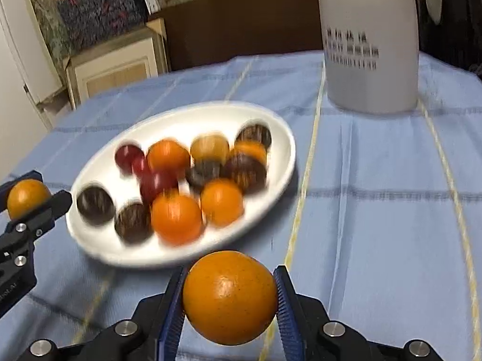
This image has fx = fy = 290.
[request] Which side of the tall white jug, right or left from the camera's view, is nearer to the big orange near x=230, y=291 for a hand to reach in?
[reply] left
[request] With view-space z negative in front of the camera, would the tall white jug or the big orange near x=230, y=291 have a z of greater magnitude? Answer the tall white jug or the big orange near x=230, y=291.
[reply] the tall white jug
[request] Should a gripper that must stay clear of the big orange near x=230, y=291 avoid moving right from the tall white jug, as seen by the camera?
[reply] no
